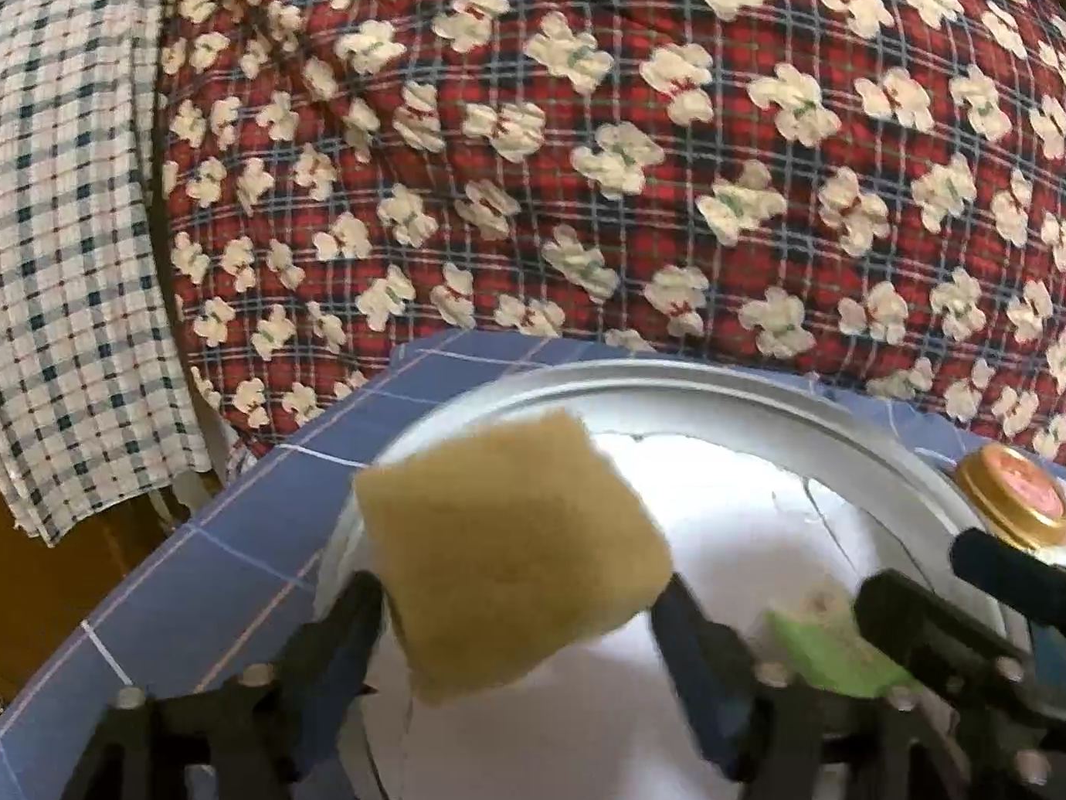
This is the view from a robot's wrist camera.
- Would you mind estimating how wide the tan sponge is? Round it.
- Close to 2 in.
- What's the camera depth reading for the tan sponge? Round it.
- Roughly 4 in from the viewpoint.
